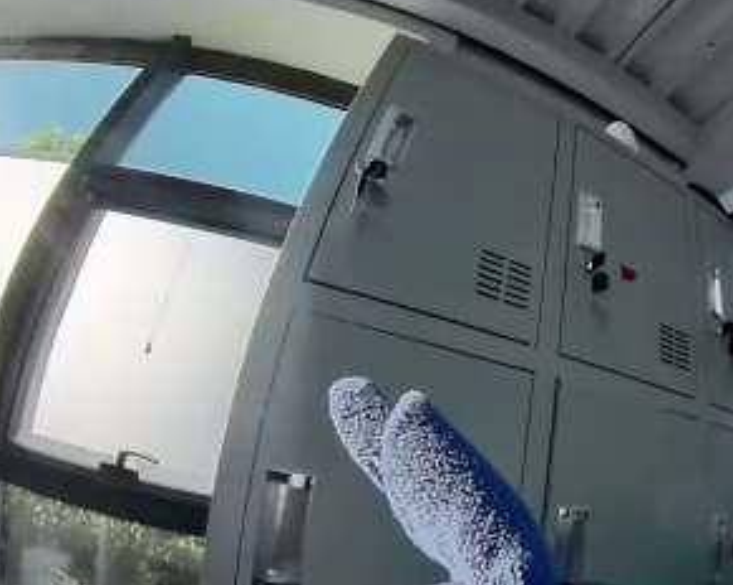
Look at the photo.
Compute the depth of the blue cloth @ (462, 530) in camera coordinates. Report lengths in centimetres. A rough figure will do. Format: JSON -> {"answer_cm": 8}
The lockers @ (462, 351) is how far from the camera (centimetres)? A rough figure will do. Format: JSON -> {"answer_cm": 39}
Going by depth from the camera, is the surface at (406, 187) the nearer one relative to the surface at (250, 177)? Format: JSON -> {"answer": true}
How far into the scene is the surface at (202, 175), counting from the camera (centimetres)? A rough figure will do. Format: JSON -> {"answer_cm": 140}
When you look at this photo, can you tell me which of the two, the surface at (542, 170) or the surface at (172, 351), is positioned farther away from the camera that took it? Format: JSON -> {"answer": "surface at (172, 351)"}
What is the true 3D distance from the blue cloth @ (462, 530) to the lockers @ (462, 351) (centimetres)? A rough figure will do. Format: JSON -> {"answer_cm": 31}
Determine the distance from the surface at (172, 351) to the surface at (202, 175). Report lengths in centimetres. A rough figure will do. Format: JSON -> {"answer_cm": 63}
